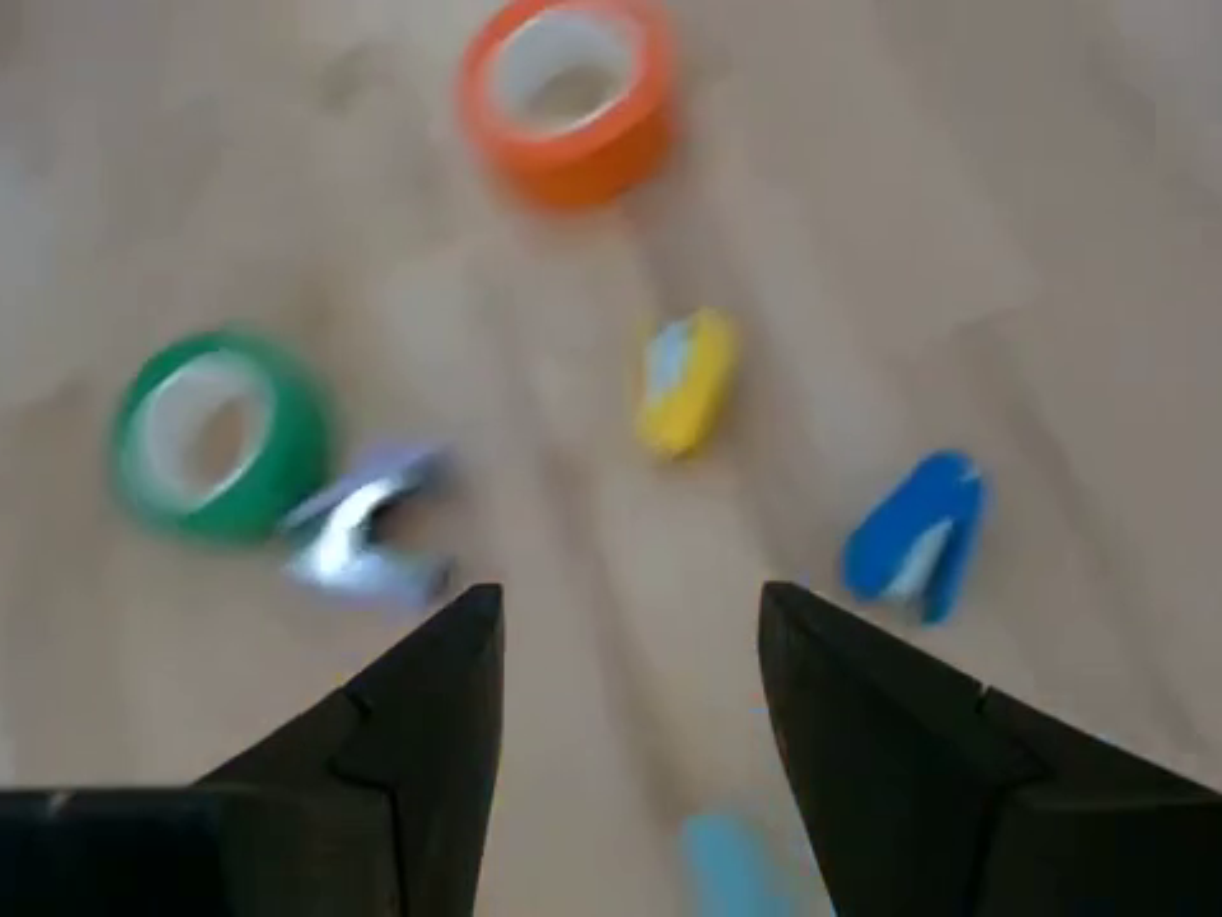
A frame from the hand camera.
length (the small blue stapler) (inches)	1.4
